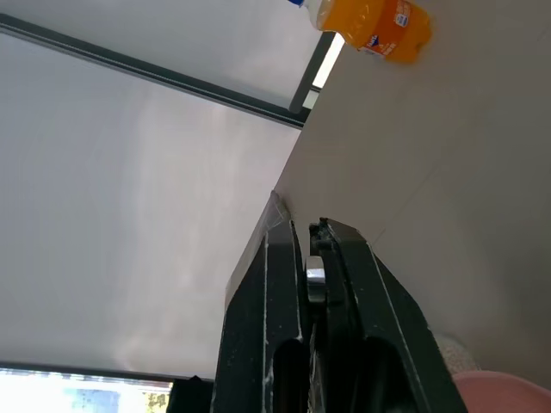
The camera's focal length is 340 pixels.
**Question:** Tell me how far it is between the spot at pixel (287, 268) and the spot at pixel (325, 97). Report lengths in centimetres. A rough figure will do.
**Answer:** 59 centimetres

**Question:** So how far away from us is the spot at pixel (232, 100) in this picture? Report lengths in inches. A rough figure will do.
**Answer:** 33 inches

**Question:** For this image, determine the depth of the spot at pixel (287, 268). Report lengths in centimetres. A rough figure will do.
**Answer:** 7 centimetres

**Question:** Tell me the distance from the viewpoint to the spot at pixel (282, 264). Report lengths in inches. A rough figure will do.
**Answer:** 3 inches

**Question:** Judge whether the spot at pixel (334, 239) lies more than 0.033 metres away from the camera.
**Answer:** yes

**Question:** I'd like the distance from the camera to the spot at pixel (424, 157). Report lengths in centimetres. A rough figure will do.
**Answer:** 34 centimetres

